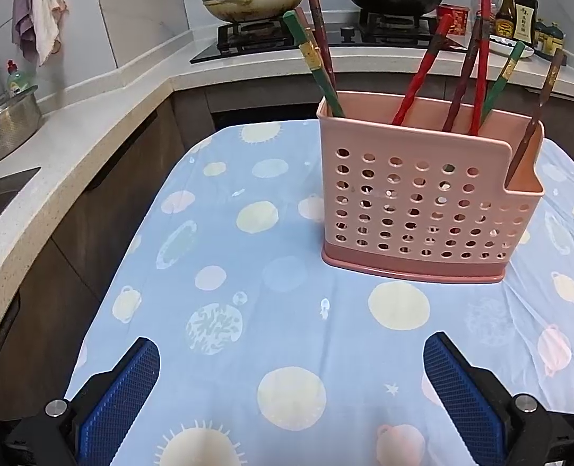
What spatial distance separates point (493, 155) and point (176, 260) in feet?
0.996

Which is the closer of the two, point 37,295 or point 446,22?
point 446,22

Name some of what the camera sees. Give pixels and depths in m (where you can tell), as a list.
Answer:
- metal colander [5,131]
- pink utensil holder [416,205]: 0.231 m
- tablecloth [235,237]: 0.344 m

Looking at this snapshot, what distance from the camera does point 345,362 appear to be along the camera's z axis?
23.3 cm

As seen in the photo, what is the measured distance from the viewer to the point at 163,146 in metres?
0.728

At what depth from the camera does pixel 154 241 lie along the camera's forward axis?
35.2 centimetres

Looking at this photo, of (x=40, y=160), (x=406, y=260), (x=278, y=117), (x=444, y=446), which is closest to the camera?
(x=444, y=446)

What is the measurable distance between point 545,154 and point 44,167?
0.861m

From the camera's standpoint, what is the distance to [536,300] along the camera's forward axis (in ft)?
0.794

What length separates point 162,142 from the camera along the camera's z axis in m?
0.716

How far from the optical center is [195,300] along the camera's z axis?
0.288 m

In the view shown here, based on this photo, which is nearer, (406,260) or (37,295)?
(406,260)

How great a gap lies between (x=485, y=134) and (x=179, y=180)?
38.3 cm

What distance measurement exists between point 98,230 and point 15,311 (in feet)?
0.746

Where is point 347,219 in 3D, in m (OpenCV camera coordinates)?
(0.050, -0.011, 0.266)

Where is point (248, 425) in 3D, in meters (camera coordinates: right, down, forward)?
(-0.028, 0.138, 0.203)

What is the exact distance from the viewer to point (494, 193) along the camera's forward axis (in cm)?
20.5

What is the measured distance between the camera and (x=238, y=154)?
0.468 metres
